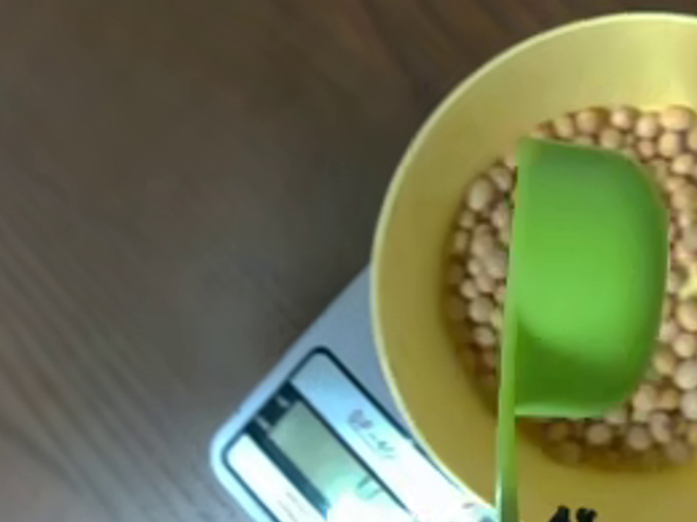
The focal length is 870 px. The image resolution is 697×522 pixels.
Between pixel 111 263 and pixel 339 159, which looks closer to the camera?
pixel 339 159

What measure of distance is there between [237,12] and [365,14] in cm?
4.5

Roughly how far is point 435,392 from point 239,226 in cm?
12.0

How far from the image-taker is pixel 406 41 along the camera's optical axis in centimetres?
28.4

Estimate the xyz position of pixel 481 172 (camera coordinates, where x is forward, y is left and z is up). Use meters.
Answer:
(0.218, -0.034, 0.022)

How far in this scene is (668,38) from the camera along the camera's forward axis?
187 mm

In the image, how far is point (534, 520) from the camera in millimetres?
191

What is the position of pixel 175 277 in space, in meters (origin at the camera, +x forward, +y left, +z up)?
(0.312, 0.057, -0.006)

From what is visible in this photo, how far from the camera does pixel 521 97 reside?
0.204 meters

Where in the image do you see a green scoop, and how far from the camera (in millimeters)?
[585, 271], 120 millimeters

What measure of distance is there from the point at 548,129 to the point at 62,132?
185mm

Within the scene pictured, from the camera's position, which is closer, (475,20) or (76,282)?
(475,20)

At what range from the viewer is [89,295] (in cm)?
32.3

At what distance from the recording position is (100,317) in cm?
32.1

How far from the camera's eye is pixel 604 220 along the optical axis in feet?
0.402

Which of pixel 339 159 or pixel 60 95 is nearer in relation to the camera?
pixel 339 159

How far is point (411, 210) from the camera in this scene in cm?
20.6

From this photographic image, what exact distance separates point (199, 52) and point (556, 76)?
14.8cm
